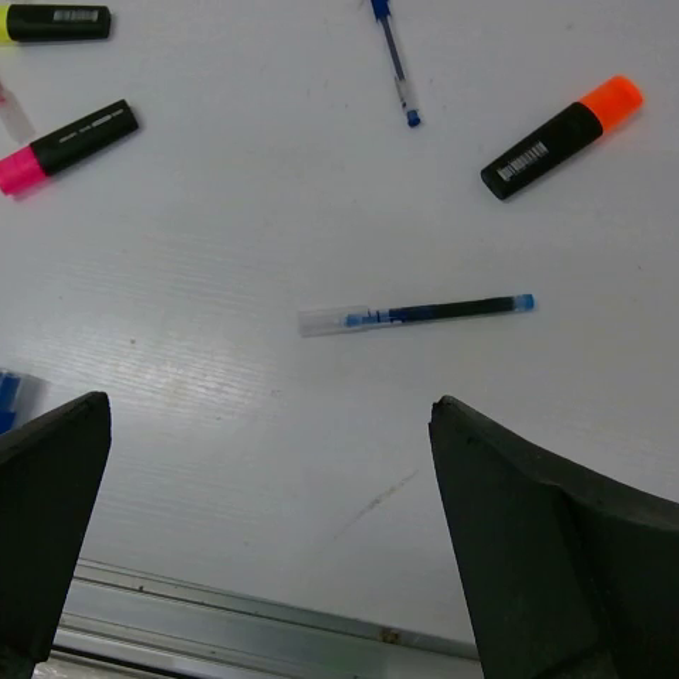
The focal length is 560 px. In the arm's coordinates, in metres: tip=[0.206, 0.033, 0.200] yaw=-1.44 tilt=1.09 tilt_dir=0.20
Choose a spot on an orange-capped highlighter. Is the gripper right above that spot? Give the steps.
Orange-capped highlighter: pixel (608, 105)
Spot straight below the gripper: (322, 435)
Gap right in the image ≈ 0.176 m
Gap up in the image ≈ 0.195 m
Image right, in the arm's axes = (cos(yaw), sin(yaw)) = (cos(-1.44), sin(-1.44)) = (0.130, -0.991)
Image up, in the arm's axes = (-sin(yaw), cos(yaw)) = (0.991, 0.130)
Move = gap right × image right + gap up × image up = 0.176 × (0.130, -0.991) + 0.195 × (0.991, 0.130) = (0.216, -0.149) m
Goal = tip + move = (0.206, 0.033) + (0.216, -0.149) = (0.422, -0.116) m
Distance to move = √(0.216² + (-0.149)²) = 0.262 m
Lined up (within 0.02 m)? 0.262 ≥ 0.02, so no
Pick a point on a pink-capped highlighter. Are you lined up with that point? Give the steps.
Pink-capped highlighter: pixel (74, 142)
Spot straight below the gripper: (322, 435)
Gap right in the image ≈ -0.166 m
Gap up in the image ≈ 0.194 m
Image right, in the arm's axes = (cos(yaw), sin(yaw)) = (cos(-1.44), sin(-1.44)) = (0.130, -0.991)
Image up, in the arm's axes = (-sin(yaw), cos(yaw)) = (0.991, 0.130)
Move = gap right × image right + gap up × image up = -0.166 × (0.130, -0.991) + 0.194 × (0.991, 0.130) = (0.171, 0.190) m
Goal = tip + move = (0.206, 0.033) + (0.171, 0.190) = (0.377, 0.223) m
Distance to move = √(0.171² + 0.190²) = 0.256 m
Lined up (within 0.02 m)? 0.256 ≥ 0.02, so no
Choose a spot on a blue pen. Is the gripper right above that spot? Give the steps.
Blue pen: pixel (388, 34)
Spot straight below the gripper: (322, 435)
Gap right in the image ≈ 0.047 m
Gap up in the image ≈ 0.266 m
Image right, in the arm's axes = (cos(yaw), sin(yaw)) = (cos(-1.44), sin(-1.44)) = (0.130, -0.991)
Image up, in the arm's axes = (-sin(yaw), cos(yaw)) = (0.991, 0.130)
Move = gap right × image right + gap up × image up = 0.047 × (0.130, -0.991) + 0.266 × (0.991, 0.130) = (0.270, -0.012) m
Goal = tip + move = (0.206, 0.033) + (0.270, -0.012) = (0.476, 0.021) m
Distance to move = √(0.270² + (-0.012)²) = 0.270 m
Lined up (within 0.02 m)? 0.270 ≥ 0.02, so no
